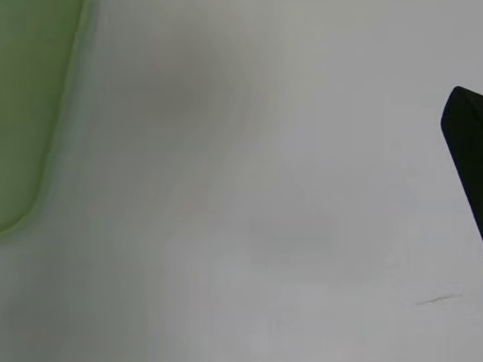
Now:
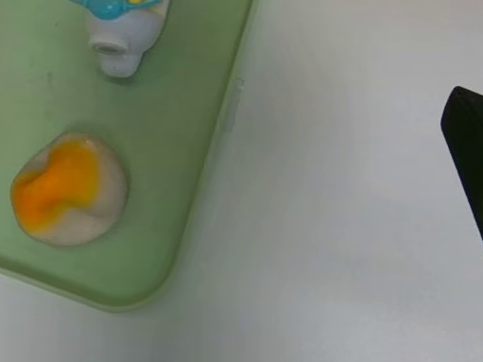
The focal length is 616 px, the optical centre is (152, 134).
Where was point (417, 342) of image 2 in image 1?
[283, 239]
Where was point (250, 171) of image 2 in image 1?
[113, 86]
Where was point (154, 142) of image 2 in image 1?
[11, 62]
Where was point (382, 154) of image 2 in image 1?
[243, 60]
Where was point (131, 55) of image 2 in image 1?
out of view
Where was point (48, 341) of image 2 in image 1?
out of view
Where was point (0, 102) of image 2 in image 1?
out of view
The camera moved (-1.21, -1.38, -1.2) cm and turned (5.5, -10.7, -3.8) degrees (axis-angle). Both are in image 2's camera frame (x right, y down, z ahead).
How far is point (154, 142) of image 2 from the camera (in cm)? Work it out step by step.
Match in image 1: (11, 62)
Lens distortion: small
Corrected for the turn = (11, 62) rotated by (-5.5, 10.7, 3.8) degrees = (132, 117)
Parallax in y = 117 − 142 = -25 px
Pixels from centre = 117 − 134 = -17 px
Depth = (focal length × move down − pixels from centre × move ahead) / parallax = (616 × (-1.38) − (-17) × (-1.2)) / (-25) = (-850.08 − 20.4) / (-25) = -870.48 / (-25) = 34.8 cm
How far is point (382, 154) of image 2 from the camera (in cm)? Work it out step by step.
Match in image 1: (243, 60)
Lens distortion: small
Corrected for the turn = (243, 60) rotated by (-5.5, 10.7, 3.8) degrees = (367, 128)
Parallax in y = 128 − 154 = -26 px
Pixels from centre = 128 − 134 = -6 px
Depth = (focal length × move down − pixels from centre × move ahead) / parallax = (616 × (-1.38) − (-6) × (-1.2)) / (-26) = (-850.08 − 7.2) / (-26) = -857.28 / (-26) = 33.0 cm
